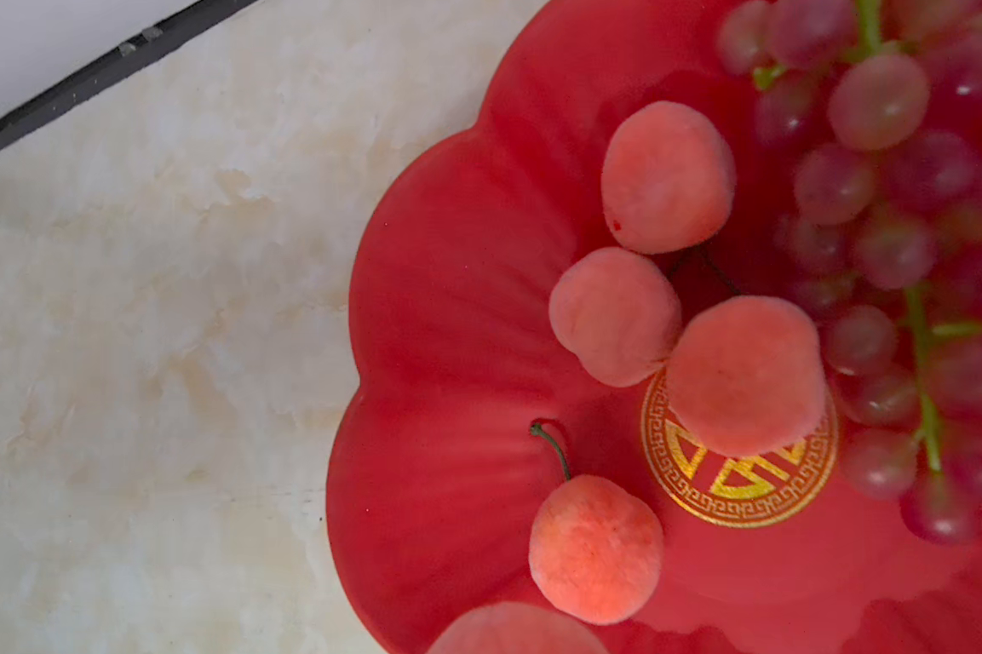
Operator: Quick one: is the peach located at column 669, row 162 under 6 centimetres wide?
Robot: yes
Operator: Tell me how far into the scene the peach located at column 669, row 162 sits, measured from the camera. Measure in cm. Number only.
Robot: 16.0
